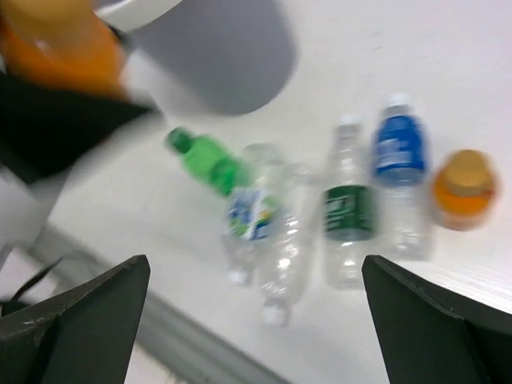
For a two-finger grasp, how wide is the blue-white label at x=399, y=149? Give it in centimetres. approx. 5.3cm
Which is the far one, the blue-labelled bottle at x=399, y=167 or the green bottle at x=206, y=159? the green bottle
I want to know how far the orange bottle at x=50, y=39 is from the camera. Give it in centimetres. approx. 17.0cm
